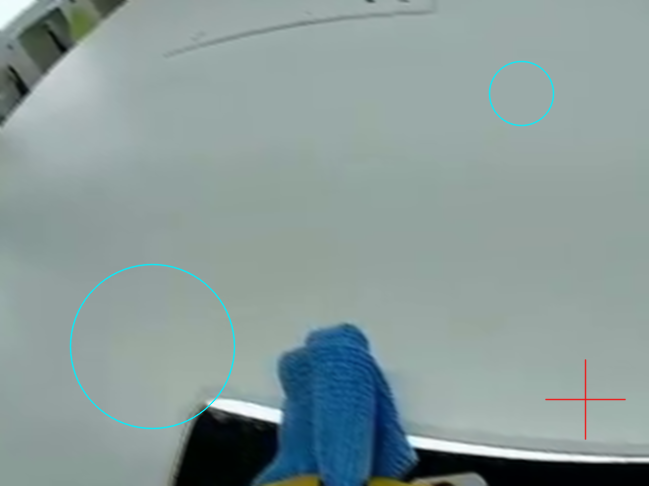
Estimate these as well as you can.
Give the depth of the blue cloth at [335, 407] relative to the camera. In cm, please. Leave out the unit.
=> 10.8
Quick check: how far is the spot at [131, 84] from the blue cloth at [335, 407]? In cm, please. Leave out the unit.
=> 45.2
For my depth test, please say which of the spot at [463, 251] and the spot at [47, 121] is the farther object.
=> spot at [47, 121]
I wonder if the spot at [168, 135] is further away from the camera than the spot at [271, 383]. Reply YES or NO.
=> YES
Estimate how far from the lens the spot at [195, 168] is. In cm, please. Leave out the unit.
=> 26.9
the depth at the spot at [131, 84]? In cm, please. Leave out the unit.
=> 41.8
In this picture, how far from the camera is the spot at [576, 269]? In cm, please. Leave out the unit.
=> 15.7
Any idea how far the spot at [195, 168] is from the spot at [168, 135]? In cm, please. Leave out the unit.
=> 6.8
